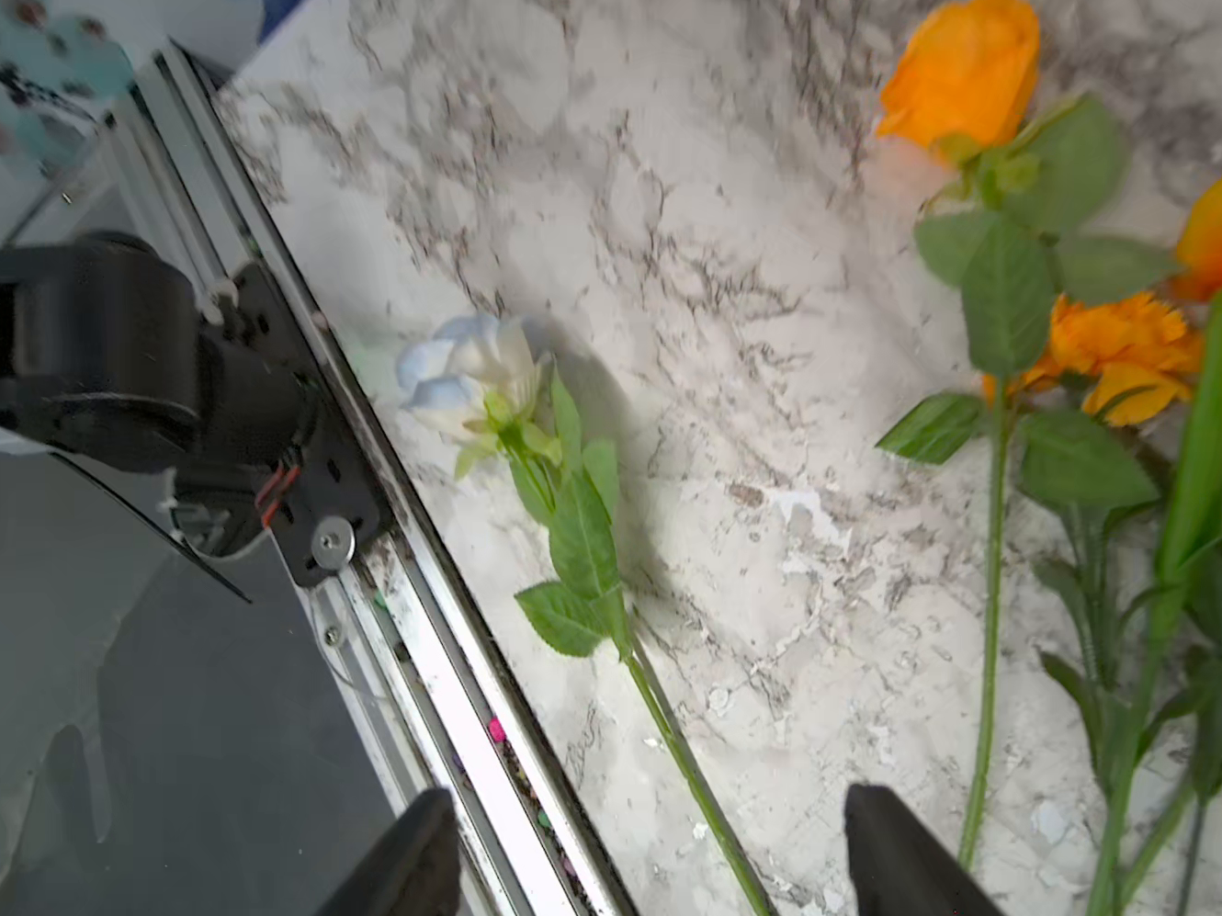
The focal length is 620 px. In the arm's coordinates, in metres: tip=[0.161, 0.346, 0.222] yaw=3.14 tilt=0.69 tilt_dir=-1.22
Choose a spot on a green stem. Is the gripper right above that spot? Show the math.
Green stem: pixel (642, 672)
Spot straight below the gripper: (762, 674)
Error right in the picture ≈ -0.060 m
Error up in the picture ≈ -0.001 m
Picture right, in the arm's axes = (cos(yaw), sin(yaw)) = (cos(3.14), sin(3.14)) = (-1.000, 0.002)
Picture up, in the arm's axes = (-sin(yaw), cos(yaw)) = (-0.002, -1.000)
Move = error right · picture right + error up · picture up = -0.060 · (-1.000, 0.002) + (-0.001) · (-0.002, -1.000) = (0.060, 0.001) m
Goal = tip + move = (0.161, 0.346) + (0.060, 0.001) = (0.221, 0.347) m
Distance to move = √(0.060² + 0.001²) = 0.060 m
Lined up (within 0.02 m)? 0.060 ≥ 0.02, so no
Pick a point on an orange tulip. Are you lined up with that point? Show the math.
Orange tulip: pixel (960, 85)
Spot straight below the gripper: (762, 674)
Error right in the picture ≈ 0.090 m
Error up in the picture ≈ 0.219 m
Picture right, in the arm's axes = (cos(yaw), sin(yaw)) = (cos(3.14), sin(3.14)) = (-1.000, 0.002)
Picture up, in the arm's axes = (-sin(yaw), cos(yaw)) = (-0.002, -1.000)
Move = error right · picture right + error up · picture up = 0.090 · (-1.000, 0.002) + 0.219 · (-0.002, -1.000) = (-0.090, -0.219) m
Goal = tip + move = (0.161, 0.346) + (-0.090, -0.219) = (0.071, 0.127) m
Distance to move = √((-0.090)² + (-0.219)²) = 0.237 m
Lined up (within 0.02 m)? 0.237 ≥ 0.02, so no
